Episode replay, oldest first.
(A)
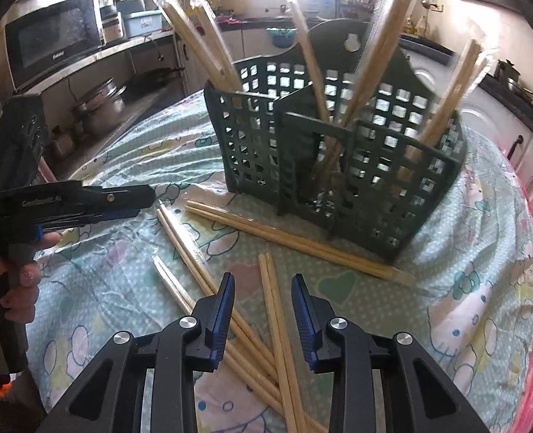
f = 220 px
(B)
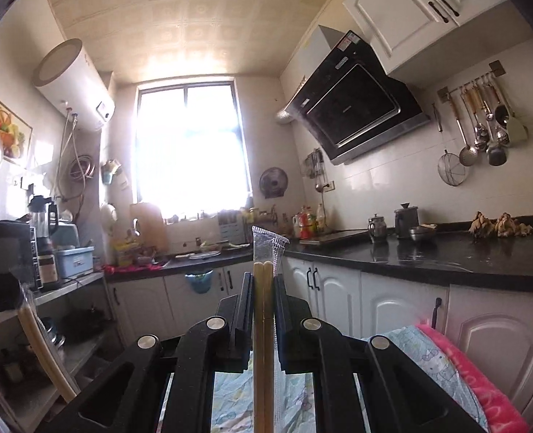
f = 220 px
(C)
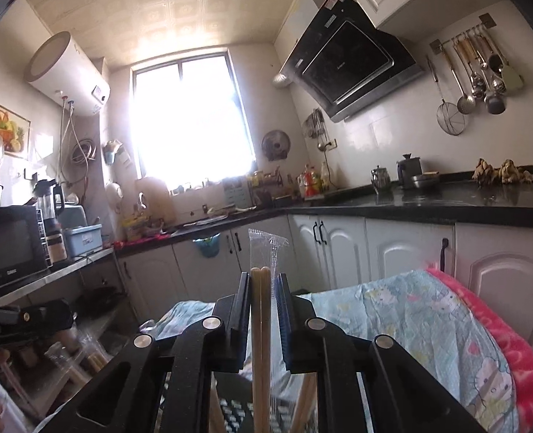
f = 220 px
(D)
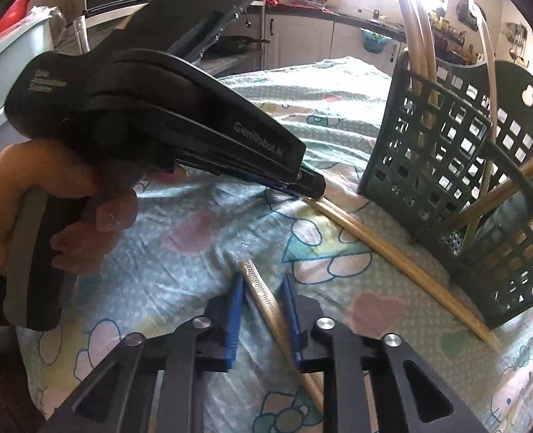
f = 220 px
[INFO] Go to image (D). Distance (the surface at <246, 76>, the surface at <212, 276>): 0.331 m
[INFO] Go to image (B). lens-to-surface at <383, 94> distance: 0.914 m
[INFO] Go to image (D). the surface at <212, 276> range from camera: 0.119 m
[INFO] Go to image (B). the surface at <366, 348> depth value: 0.067 m
